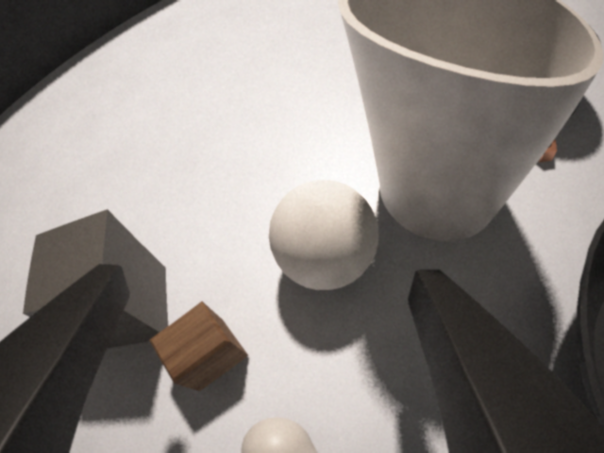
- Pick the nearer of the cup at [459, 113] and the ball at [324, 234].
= cup
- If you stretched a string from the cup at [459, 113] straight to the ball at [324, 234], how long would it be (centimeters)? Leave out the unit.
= 5.8
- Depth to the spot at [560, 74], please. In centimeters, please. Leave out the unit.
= 9.9
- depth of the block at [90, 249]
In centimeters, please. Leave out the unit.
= 11.5
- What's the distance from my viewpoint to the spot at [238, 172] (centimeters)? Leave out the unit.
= 19.3
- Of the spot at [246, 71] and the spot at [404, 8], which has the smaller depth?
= spot at [404, 8]
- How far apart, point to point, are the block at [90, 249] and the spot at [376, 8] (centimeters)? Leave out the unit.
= 13.9
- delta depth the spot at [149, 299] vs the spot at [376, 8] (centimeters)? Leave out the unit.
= 2.3
